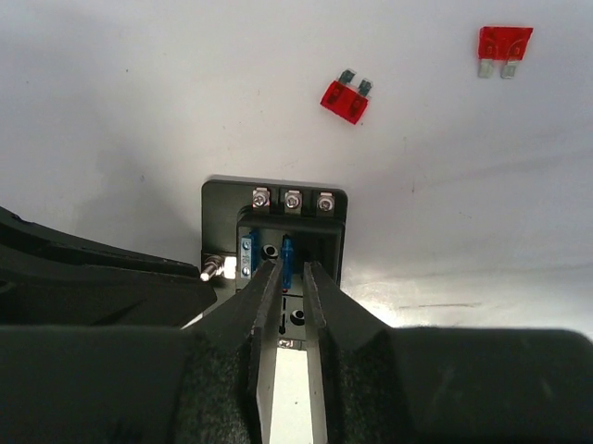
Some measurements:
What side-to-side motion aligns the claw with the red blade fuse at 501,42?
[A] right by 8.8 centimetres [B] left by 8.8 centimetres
A
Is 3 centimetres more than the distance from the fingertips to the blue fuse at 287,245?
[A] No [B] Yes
B
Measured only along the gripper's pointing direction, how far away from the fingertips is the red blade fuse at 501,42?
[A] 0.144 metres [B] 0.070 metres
B
